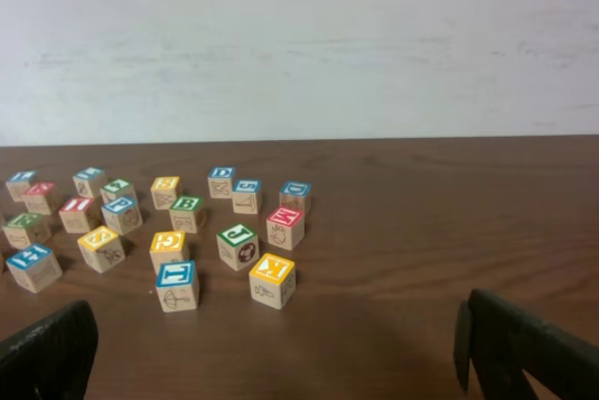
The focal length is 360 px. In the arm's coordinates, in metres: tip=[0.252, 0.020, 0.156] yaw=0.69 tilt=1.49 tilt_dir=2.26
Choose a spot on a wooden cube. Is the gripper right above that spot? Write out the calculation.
Wooden cube: pixel (177, 280)
Going straight down, the gripper lands: below the picture
Error right in the picture ≈ -0.087 m
Error up in the picture ≈ 0.164 m
Picture right, in the arm's axes = (cos(yaw), sin(yaw)) = (cos(0.69), sin(0.69)) = (0.771, 0.637)
Picture up, in the arm's axes = (-sin(yaw), cos(yaw)) = (-0.637, 0.771)
Move = error right · picture right + error up · picture up = -0.087 · (0.771, 0.637) + 0.164 · (-0.637, 0.771) = (-0.172, 0.071) m
Target = tip + move = (0.252, 0.020) + (-0.172, 0.071) = (0.080, 0.091) m
Length of the move = √((-0.172)² + 0.071²) = 0.186 m
Lined up (within 0.02 m)? 0.186 ≥ 0.02, so no
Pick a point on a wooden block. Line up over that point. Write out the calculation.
Wooden block: pixel (236, 241)
Going straight down, the gripper lands: below the picture
Error right in the picture ≈ -0.041 m
Error up in the picture ≈ 0.213 m
Picture right, in the arm's axes = (cos(yaw), sin(yaw)) = (cos(0.69), sin(0.69)) = (0.771, 0.637)
Picture up, in the arm's axes = (-sin(yaw), cos(yaw)) = (-0.637, 0.771)
Move = error right · picture right + error up · picture up = -0.041 · (0.771, 0.637) + 0.213 · (-0.637, 0.771) = (-0.167, 0.138) m
Target = tip + move = (0.252, 0.020) + (-0.167, 0.138) = (0.085, 0.158) m
Length of the move = √((-0.167)² + 0.138²) = 0.217 m
Already lined up (within 0.02 m)? 0.217 ≥ 0.02, so no
